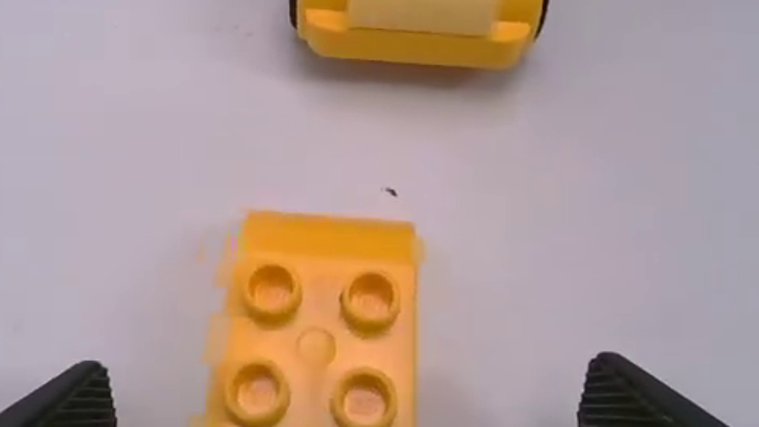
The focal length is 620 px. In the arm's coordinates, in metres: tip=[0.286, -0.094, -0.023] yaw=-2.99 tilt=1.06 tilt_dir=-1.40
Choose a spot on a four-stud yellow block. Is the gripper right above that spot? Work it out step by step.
Four-stud yellow block: at (313, 375)
Going straight down, the gripper lands at: (348, 391)
Offset right in the image ≈ -0.005 m
Offset up in the image ≈ 0.001 m
Image right, in the arm's axes = (cos(yaw), sin(yaw)) = (cos(-2.99), sin(-2.99)) = (-0.989, -0.151)
Image up, in the arm's axes = (-sin(yaw), cos(yaw)) = (0.151, -0.989)
Move = offset right × image right + offset up × image up = -0.005 × (-0.989, -0.151) + 0.001 × (0.151, -0.989) = (0.005, 0.000) m
New position = tip + move = (0.286, -0.094) + (0.005, 0.000) = (0.291, -0.094) m
Length of the move = √(0.005² + 0.000²) = 0.005 m
Lined up (within 0.02 m)? 0.005 < 0.02, so yes
